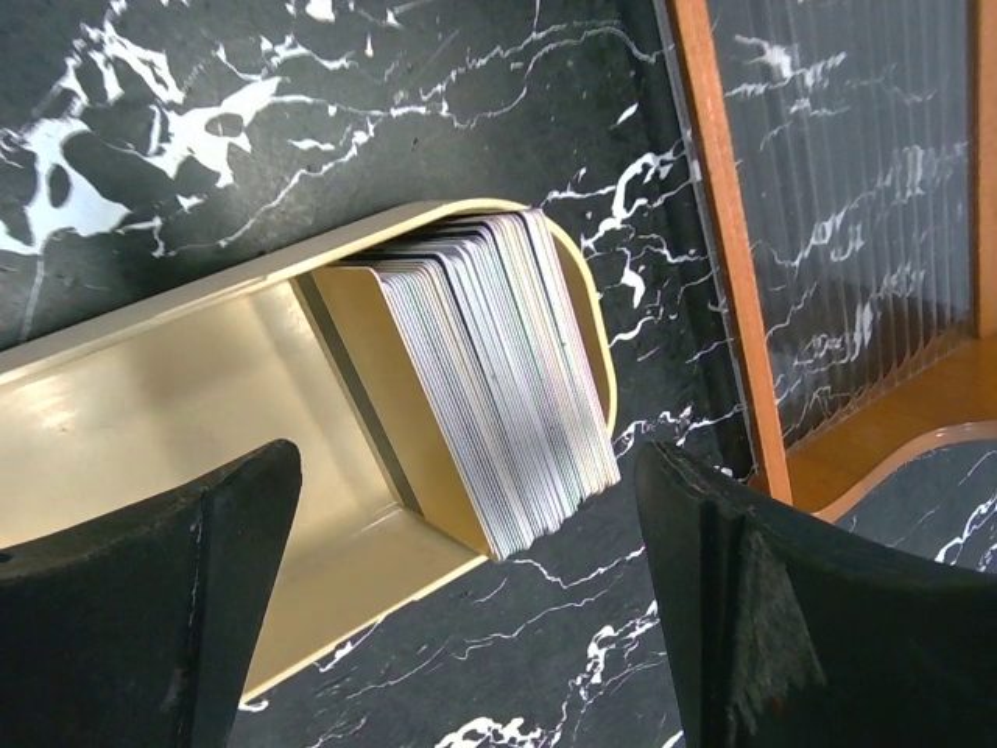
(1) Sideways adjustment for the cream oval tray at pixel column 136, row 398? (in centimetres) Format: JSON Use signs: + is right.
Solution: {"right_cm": -9.3}
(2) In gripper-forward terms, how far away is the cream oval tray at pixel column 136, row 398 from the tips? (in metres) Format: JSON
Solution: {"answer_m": 0.024}
